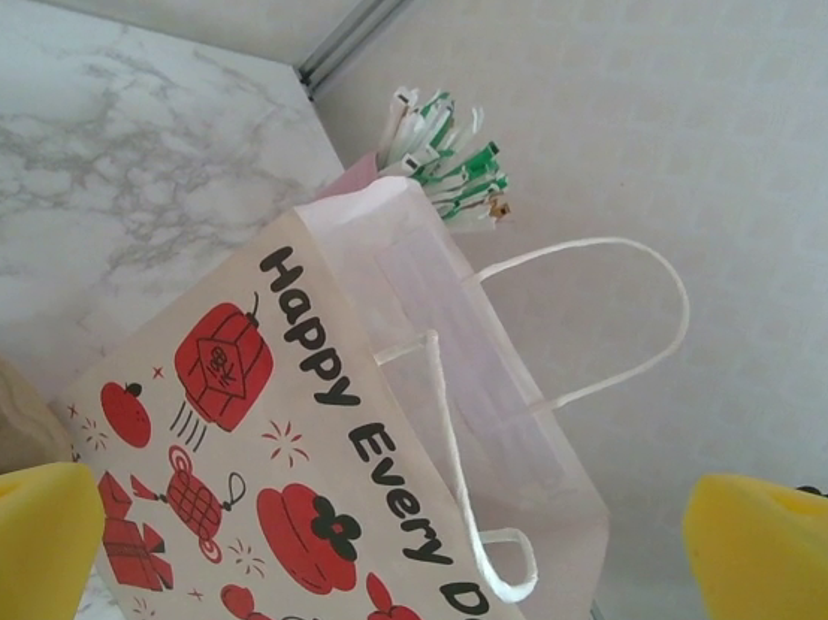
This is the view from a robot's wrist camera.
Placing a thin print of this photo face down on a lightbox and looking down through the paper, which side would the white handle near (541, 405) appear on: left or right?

left

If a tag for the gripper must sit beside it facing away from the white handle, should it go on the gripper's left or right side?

left

